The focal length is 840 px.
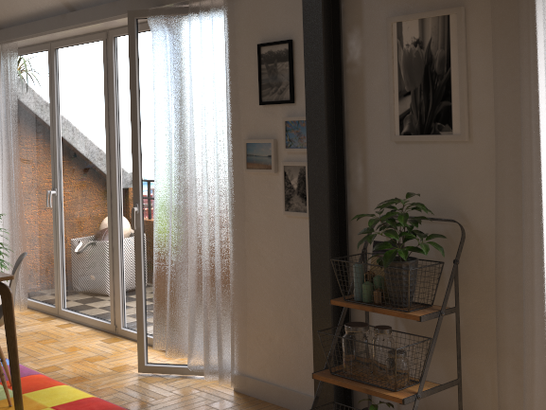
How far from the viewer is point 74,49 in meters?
6.50

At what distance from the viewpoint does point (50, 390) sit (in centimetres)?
494

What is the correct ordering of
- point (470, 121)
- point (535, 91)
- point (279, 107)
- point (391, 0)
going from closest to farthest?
point (535, 91), point (470, 121), point (391, 0), point (279, 107)

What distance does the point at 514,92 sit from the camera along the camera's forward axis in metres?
3.40

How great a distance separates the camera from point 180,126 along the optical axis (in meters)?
4.99

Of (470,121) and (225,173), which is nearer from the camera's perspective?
(470,121)

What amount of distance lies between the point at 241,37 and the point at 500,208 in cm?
187

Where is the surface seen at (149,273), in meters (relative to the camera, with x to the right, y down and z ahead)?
(-0.76, 0.42, 5.22)

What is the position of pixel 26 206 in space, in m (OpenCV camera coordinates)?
(-2.15, 0.02, 7.29)

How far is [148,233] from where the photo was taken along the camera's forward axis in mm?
5198

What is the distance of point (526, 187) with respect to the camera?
3.36m

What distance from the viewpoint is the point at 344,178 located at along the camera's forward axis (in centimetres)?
409

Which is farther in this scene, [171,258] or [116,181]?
[116,181]

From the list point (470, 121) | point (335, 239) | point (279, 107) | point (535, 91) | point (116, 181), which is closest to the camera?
point (535, 91)

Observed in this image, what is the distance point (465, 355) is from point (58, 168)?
4.09 m

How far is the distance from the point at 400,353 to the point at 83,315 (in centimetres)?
371

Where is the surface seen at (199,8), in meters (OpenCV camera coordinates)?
(-0.44, -1.16, 4.86)

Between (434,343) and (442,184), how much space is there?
27.5 inches

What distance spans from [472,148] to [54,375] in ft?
10.1

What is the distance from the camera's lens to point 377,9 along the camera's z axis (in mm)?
3906

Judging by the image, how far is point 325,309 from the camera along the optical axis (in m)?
4.09

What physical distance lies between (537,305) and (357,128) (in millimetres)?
1201
